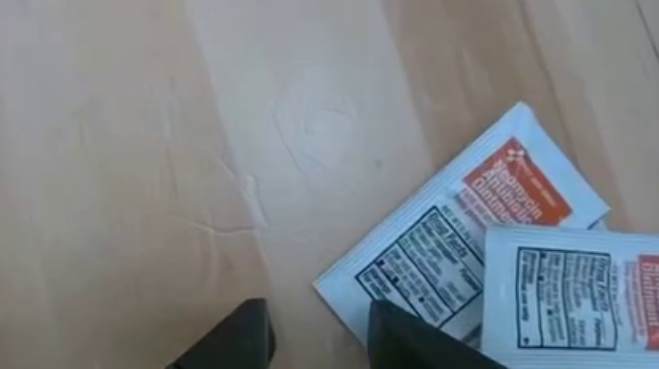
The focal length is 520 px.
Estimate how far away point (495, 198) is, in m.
0.115
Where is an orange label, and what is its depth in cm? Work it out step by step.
Location: (510, 183)
Edges: (489, 158), (543, 225)
Span in pixels = sqrt((543 - 489)^2 + (225 - 158)^2) = 86 px
True span: about 1.9 cm
Depth = focal length * true span / span in pixels = 520 * 1.9 / 86 = 11.5 cm
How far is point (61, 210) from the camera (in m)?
0.103
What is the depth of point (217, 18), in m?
0.110
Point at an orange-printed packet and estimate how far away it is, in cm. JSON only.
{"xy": [602, 306], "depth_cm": 11.7}
